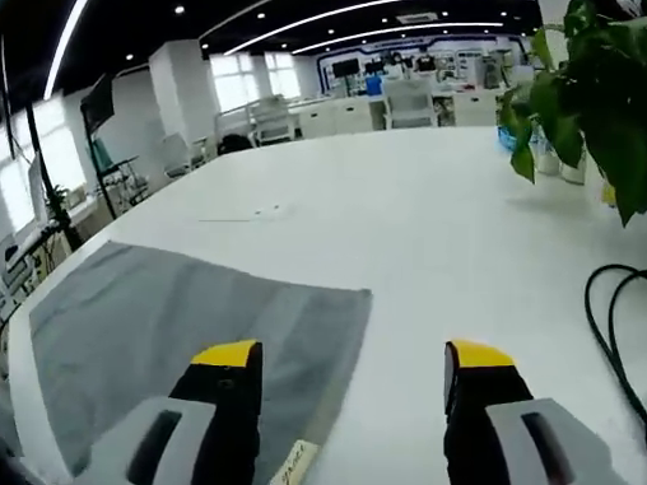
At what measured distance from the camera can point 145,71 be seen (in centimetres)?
362.6

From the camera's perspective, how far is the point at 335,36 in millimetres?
4978

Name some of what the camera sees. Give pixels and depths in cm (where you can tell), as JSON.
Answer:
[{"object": "leafy green plant", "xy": [637, 106]}, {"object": "towel", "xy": [178, 321], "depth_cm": 26.2}, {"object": "white table", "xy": [433, 246], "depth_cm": 28.0}, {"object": "tag", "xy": [294, 469]}]

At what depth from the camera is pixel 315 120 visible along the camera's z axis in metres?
2.649

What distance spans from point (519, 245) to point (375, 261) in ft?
0.540

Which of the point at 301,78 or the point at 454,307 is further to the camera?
the point at 301,78

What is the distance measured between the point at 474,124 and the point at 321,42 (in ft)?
16.610

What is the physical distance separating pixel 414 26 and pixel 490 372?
6.838 m

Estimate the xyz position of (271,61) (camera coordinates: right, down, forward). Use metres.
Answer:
(-1.303, -4.199, 5.248)

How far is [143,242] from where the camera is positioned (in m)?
0.492

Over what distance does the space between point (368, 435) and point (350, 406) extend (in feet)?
0.084

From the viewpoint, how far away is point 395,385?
0.163 metres

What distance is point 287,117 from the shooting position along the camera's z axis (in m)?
2.715

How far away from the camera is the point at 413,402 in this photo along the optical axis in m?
0.148

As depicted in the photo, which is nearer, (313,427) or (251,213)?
(313,427)

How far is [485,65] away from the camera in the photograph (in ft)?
7.145

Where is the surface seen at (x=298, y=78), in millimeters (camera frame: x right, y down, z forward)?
(-661, -3881, 5575)
